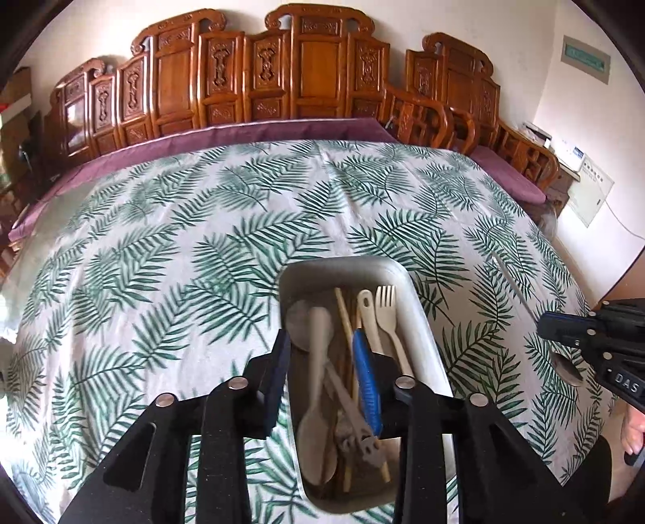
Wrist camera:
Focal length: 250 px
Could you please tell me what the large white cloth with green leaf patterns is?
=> It is a tablecloth.
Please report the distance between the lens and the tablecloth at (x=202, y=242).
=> Approx. 30.7 cm.
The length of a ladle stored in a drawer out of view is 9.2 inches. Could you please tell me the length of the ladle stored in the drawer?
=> The ladle is 9.2 inches long.
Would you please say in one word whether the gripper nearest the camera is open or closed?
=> Open
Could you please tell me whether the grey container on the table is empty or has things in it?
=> The grey container has several utensils in it.
